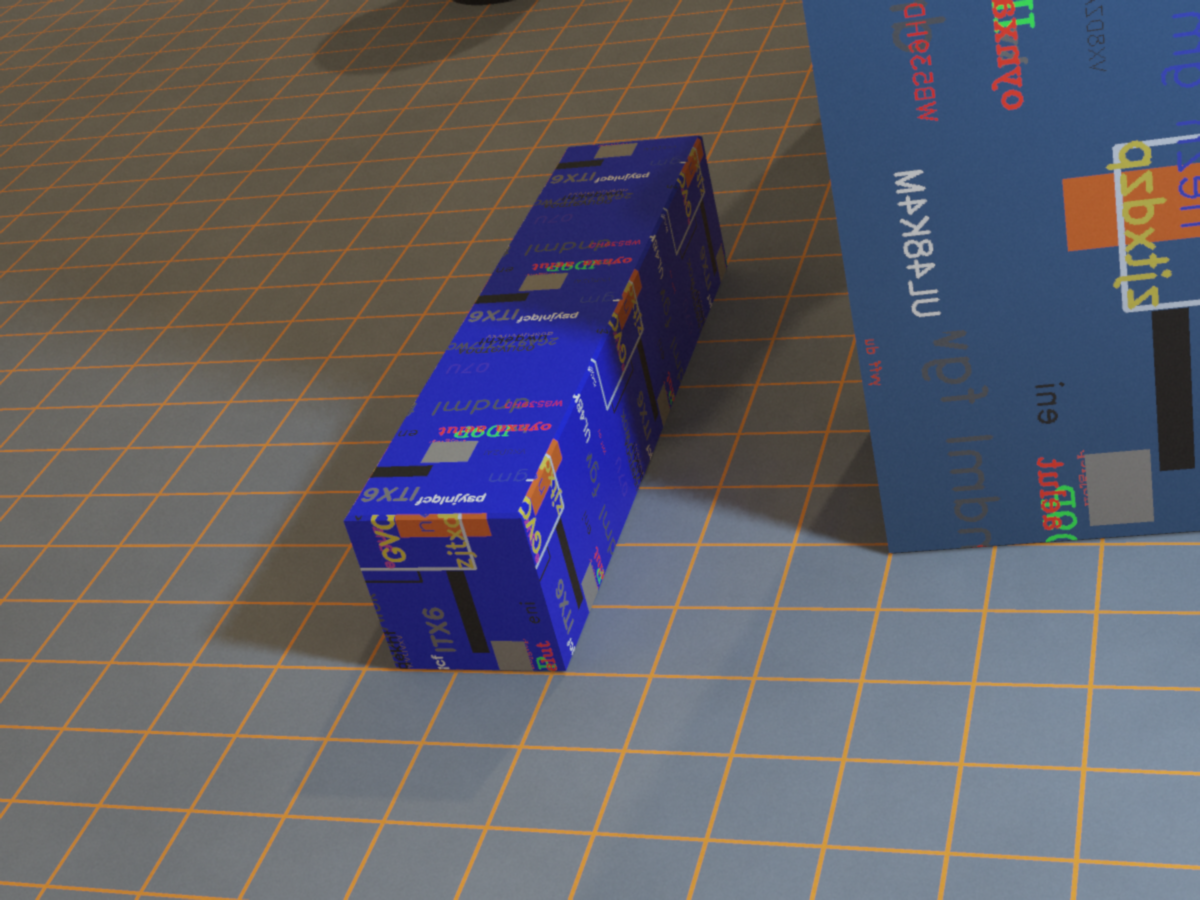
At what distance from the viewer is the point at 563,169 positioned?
488 millimetres

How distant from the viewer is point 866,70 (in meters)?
0.33

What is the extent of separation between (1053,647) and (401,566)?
0.434 feet

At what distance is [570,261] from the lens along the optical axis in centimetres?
44.2

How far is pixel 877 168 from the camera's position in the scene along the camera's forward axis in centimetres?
33.5

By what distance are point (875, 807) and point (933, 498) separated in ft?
0.25

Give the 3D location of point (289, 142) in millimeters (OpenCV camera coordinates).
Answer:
(-115, -114, 665)

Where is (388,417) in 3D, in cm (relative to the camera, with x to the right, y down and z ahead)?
(-5.7, -0.9, 48.2)

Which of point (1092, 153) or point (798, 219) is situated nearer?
point (1092, 153)

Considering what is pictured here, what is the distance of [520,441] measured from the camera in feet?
1.24

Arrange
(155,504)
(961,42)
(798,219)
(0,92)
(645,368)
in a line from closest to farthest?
(961,42)
(645,368)
(155,504)
(798,219)
(0,92)

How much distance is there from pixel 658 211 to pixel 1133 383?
144 millimetres

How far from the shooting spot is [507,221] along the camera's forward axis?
22.35 inches

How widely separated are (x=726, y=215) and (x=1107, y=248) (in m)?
0.21

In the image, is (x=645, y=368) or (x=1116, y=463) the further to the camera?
(x=645, y=368)

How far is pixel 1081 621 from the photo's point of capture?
14.04 inches

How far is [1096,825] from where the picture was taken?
0.31 meters
